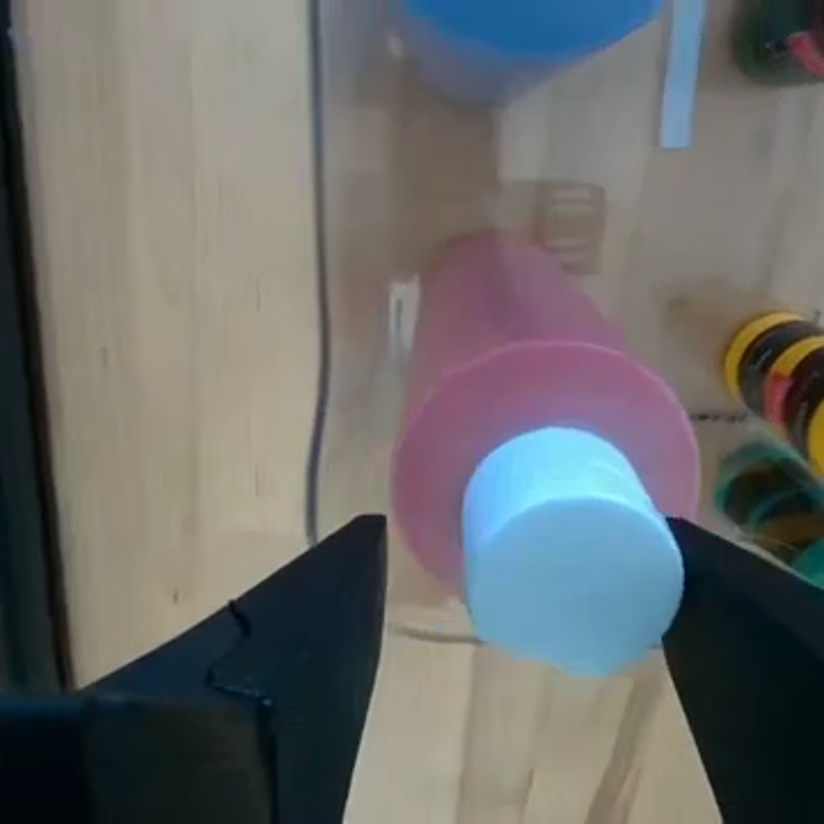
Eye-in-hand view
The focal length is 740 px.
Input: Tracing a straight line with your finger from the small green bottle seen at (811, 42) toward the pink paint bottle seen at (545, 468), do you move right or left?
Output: left
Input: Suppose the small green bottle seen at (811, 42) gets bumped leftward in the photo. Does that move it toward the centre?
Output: yes
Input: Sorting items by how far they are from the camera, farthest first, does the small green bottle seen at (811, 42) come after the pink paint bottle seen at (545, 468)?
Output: no
